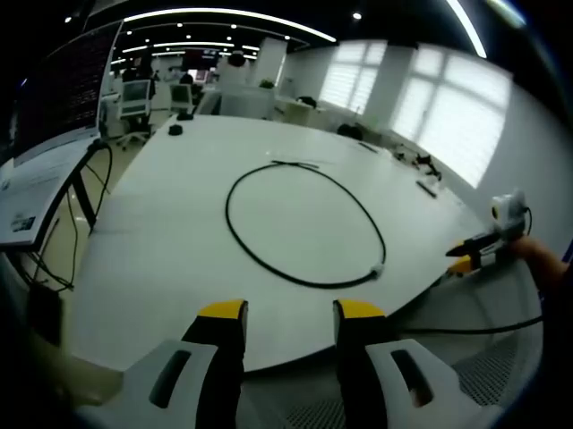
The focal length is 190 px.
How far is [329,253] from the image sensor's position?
0.345m

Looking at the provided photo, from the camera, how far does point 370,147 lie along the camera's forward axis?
4.275 ft

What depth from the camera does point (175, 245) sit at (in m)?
0.262

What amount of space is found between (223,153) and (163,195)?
0.277 m

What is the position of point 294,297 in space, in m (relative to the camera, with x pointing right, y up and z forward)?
(0.006, -0.117, 0.256)

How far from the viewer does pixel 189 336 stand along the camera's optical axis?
0.063 m

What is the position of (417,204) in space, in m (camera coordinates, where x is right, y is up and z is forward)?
(0.569, 0.052, 0.705)

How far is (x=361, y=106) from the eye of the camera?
275.2 centimetres

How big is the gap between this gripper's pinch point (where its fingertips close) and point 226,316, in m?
0.049

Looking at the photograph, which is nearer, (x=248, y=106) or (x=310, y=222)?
(x=310, y=222)

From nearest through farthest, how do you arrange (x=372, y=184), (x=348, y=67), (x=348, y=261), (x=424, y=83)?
(x=348, y=261) → (x=372, y=184) → (x=424, y=83) → (x=348, y=67)

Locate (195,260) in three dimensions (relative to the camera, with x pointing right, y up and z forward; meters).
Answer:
(-0.142, -0.067, 0.255)

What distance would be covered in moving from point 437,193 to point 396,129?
174.7 centimetres

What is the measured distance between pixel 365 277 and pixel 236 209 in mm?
280

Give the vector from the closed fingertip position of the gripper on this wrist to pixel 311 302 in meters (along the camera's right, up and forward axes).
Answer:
(0.027, -0.068, 0.139)

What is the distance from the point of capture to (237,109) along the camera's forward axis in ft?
4.009

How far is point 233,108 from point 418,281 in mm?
1470

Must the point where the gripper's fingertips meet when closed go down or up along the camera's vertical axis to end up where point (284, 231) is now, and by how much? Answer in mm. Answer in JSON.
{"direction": "up", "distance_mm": 28}

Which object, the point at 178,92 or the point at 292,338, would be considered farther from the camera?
the point at 178,92

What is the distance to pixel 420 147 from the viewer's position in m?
1.980

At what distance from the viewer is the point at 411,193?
2.579 feet

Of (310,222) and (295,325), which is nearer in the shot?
(295,325)

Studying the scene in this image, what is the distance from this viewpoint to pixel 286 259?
30.7cm

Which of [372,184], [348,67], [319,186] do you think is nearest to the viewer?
[319,186]

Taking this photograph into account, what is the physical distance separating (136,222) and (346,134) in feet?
5.530

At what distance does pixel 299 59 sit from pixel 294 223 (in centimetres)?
588.7

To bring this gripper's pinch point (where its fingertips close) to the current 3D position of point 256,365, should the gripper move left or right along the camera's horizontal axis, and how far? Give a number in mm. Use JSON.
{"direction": "left", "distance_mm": 42}
